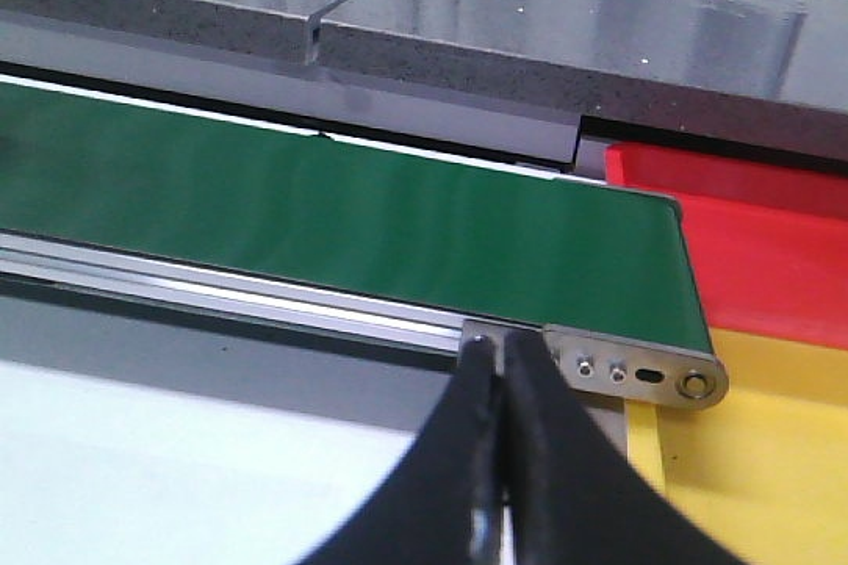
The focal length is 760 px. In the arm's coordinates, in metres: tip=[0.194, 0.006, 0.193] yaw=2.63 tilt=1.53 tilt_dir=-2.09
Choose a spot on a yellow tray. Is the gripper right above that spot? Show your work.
Yellow tray: pixel (839, 462)
Spot straight below the gripper: below the picture
Error right in the picture ≈ 0.171 m
Error up in the picture ≈ 0.192 m
Picture right, in the arm's axes = (cos(yaw), sin(yaw)) = (cos(2.63), sin(2.63)) = (-0.872, 0.490)
Picture up, in the arm's axes = (-sin(yaw), cos(yaw)) = (-0.490, -0.872)
Move = error right × picture right + error up × picture up = 0.171 × (-0.872, 0.490) + 0.192 × (-0.490, -0.872) = (-0.243, -0.084) m
Target = tip + move = (0.194, 0.006) + (-0.243, -0.084) = (-0.049, -0.078) m
Length of the move = √((-0.243)² + (-0.084)²) = 0.257 m
Lined up (within 0.02 m)? 0.257 ≥ 0.02, so no
